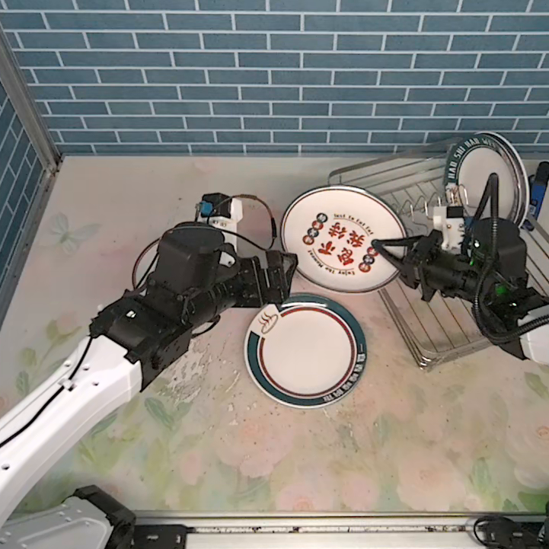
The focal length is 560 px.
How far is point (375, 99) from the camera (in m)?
1.148
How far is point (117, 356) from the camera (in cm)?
52.8
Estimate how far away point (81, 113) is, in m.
1.169
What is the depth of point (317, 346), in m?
0.932
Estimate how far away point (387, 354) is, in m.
0.944
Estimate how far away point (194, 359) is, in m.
0.935
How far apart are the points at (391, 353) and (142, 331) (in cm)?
51.4
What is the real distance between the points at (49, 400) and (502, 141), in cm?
80.7
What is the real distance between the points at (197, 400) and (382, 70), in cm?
69.3
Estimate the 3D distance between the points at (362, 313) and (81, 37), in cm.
72.3
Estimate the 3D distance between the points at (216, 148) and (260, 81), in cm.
21.1
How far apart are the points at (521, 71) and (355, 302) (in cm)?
56.4
